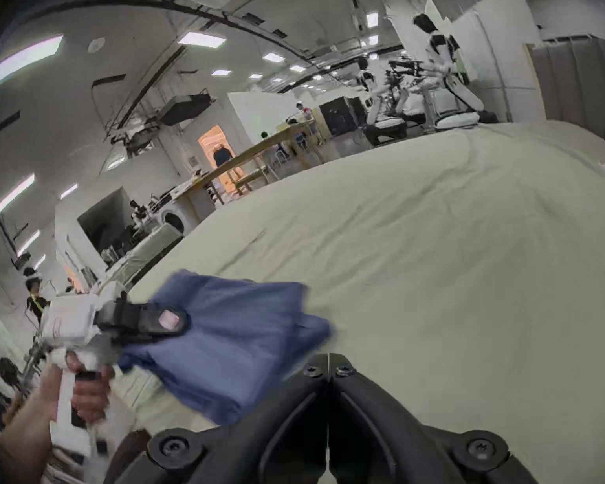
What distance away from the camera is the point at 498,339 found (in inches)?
4.52

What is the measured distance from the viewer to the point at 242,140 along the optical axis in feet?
22.502

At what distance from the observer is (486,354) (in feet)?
0.368

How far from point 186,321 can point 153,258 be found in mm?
1997

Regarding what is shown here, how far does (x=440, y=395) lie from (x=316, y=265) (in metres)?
0.234

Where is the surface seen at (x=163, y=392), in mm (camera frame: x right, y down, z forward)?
(-213, 210, 237)

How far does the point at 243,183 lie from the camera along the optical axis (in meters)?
3.299

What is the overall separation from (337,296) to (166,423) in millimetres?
279

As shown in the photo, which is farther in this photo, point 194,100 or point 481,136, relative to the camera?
point 194,100

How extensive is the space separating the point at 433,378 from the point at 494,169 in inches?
16.87

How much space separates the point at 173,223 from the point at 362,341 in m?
3.207

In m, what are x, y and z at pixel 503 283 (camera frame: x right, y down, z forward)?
(0.187, 0.035, 0.149)

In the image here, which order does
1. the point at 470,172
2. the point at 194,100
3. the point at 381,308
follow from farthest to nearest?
the point at 194,100 > the point at 470,172 > the point at 381,308

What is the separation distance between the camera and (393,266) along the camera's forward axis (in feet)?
0.803

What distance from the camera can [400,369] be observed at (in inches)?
5.60

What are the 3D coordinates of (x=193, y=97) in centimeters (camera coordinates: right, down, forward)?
(-351.5, -457.8, 564.2)

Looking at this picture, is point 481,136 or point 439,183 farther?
point 481,136

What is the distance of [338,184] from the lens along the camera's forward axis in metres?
0.626

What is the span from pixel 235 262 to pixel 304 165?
5.455ft

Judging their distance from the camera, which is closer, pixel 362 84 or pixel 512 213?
pixel 512 213

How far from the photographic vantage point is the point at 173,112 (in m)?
5.423

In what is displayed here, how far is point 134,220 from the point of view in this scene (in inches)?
199.87

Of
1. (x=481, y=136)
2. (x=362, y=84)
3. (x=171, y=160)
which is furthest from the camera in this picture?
(x=171, y=160)
